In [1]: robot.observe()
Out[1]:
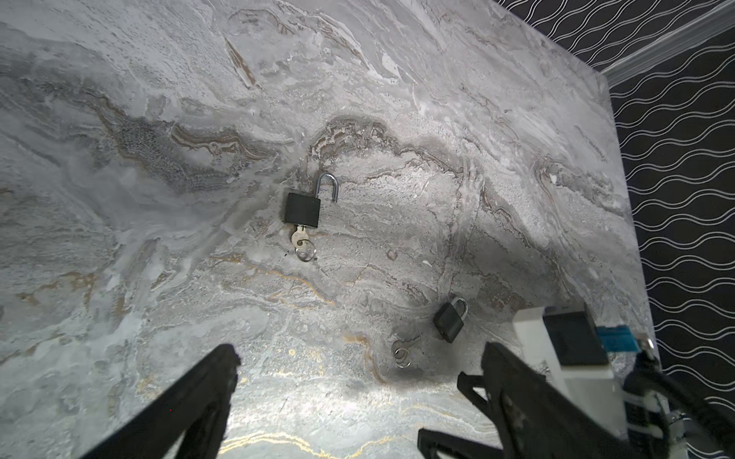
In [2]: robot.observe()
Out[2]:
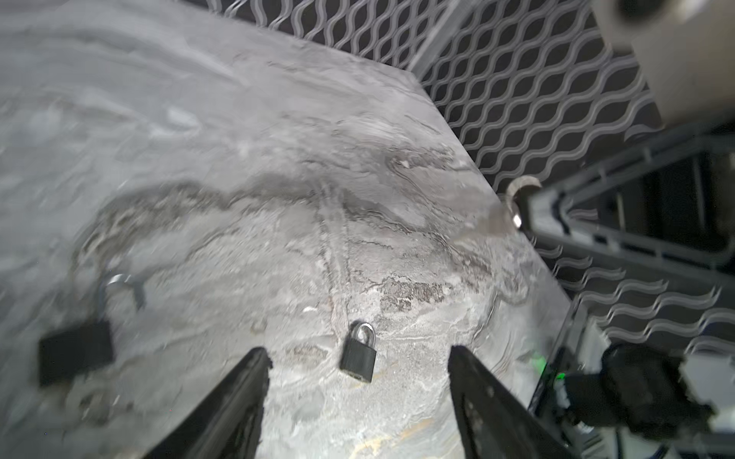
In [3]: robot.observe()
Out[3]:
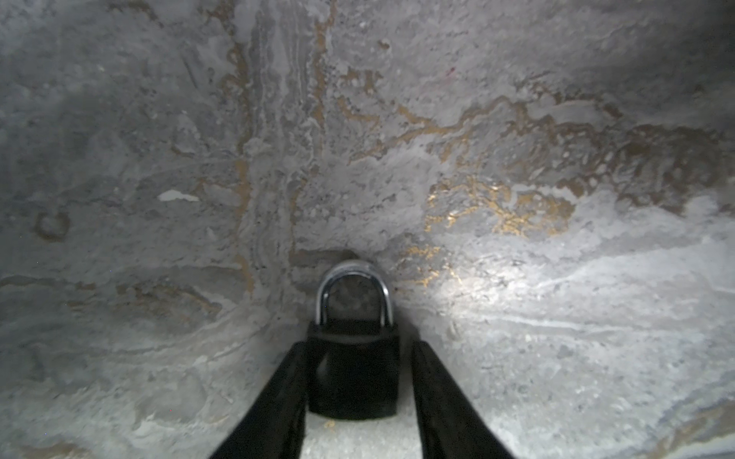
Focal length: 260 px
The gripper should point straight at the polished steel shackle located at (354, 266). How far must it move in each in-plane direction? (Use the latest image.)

0.2 centimetres left, 3.1 centimetres up

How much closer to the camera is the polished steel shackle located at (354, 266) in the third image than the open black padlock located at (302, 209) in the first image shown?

15.6 centimetres

